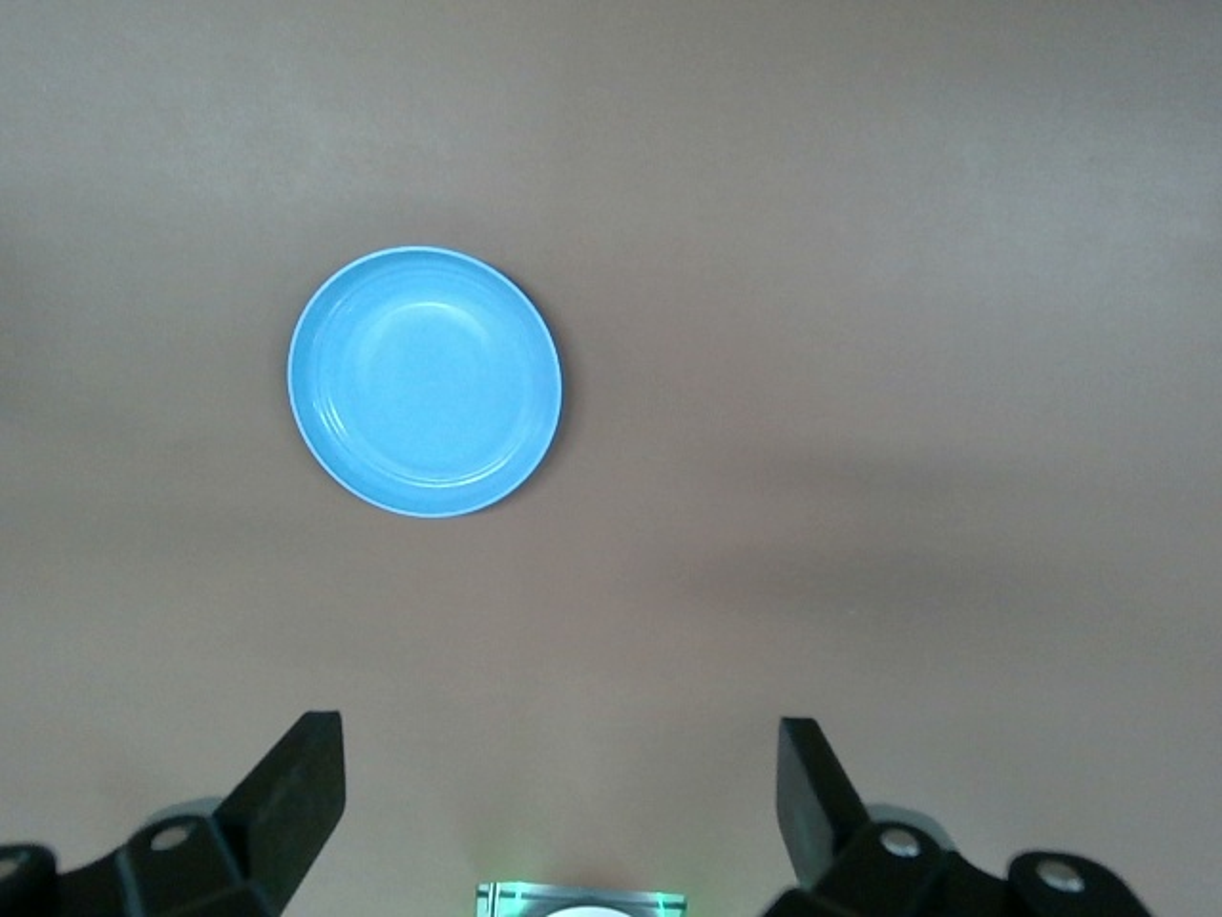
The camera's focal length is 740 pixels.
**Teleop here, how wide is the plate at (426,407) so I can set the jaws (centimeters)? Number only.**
20

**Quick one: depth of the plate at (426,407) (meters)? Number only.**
0.56

